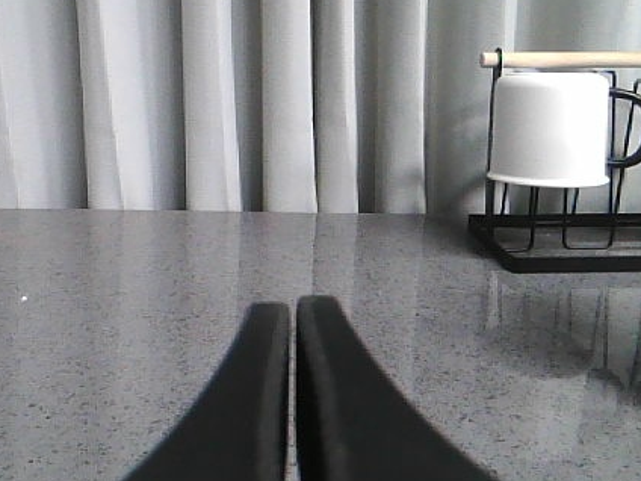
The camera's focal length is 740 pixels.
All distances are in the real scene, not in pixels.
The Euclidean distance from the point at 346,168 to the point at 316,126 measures 6 centimetres.
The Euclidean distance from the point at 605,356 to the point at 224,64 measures 47 centimetres.
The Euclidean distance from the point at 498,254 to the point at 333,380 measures 59 centimetres.
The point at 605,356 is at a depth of 48 centimetres.
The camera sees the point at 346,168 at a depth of 79 centimetres.
